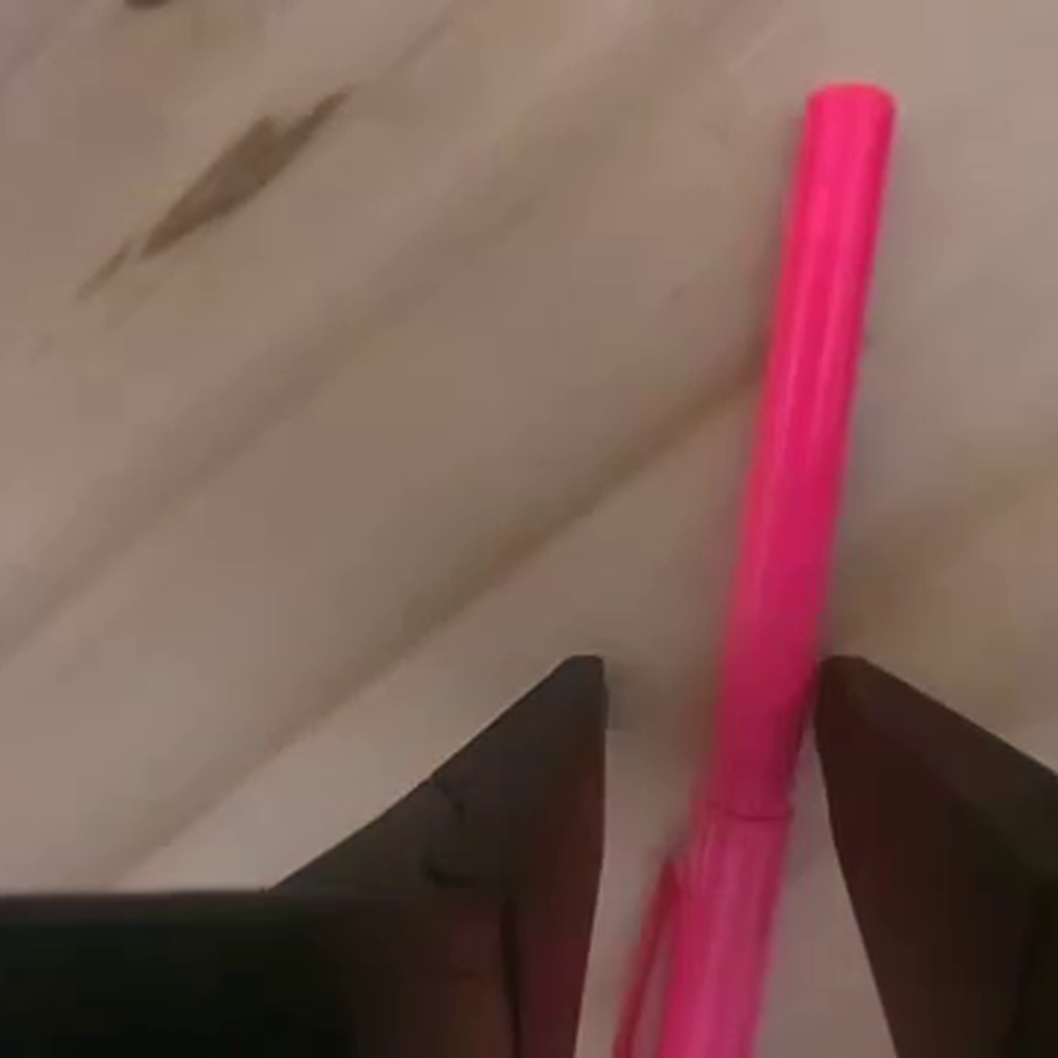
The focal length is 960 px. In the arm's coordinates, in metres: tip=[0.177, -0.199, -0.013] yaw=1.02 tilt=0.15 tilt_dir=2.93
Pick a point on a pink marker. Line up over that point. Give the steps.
Pink marker: at (792, 468)
Spot straight below the gripper: (724, 697)
Gap right in the picture ≈ 0.007 m
Gap up in the picture ≈ 0.028 m
Picture right, in the arm's axes = (cos(yaw), sin(yaw)) = (cos(1.02), sin(1.02)) = (0.523, 0.852)
Picture up, in the arm's axes = (-sin(yaw), cos(yaw)) = (-0.852, 0.523)
Move = gap right × picture right + gap up × picture up = 0.007 × (0.523, 0.852) + 0.028 × (-0.852, 0.523) = (-0.020, 0.021) m
New position = tip + move = (0.177, -0.199) + (-0.020, 0.021) = (0.157, -0.178) m
Length of the move = √((-0.020)² + 0.021²) = 0.029 m
Lined up to begin with (within 0.02 m)? 0.029 ≥ 0.02, so no
